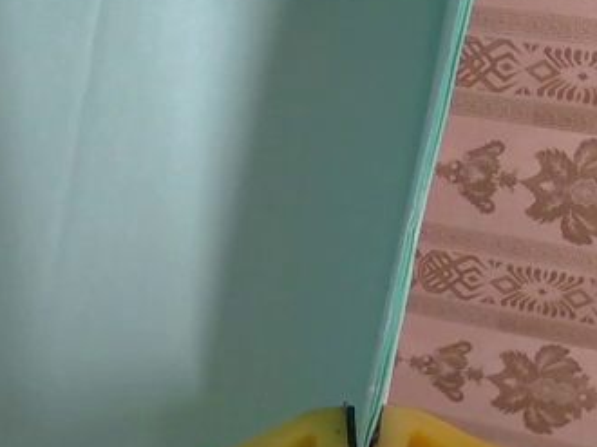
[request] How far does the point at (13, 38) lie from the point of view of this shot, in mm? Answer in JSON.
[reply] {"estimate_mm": 120}
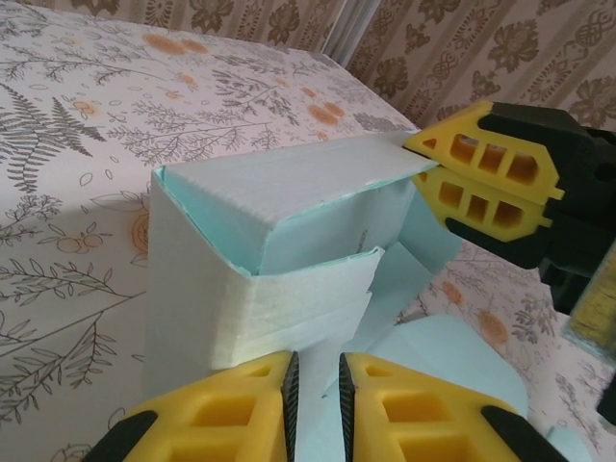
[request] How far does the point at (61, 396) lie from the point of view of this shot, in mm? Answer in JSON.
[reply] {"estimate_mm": 132}
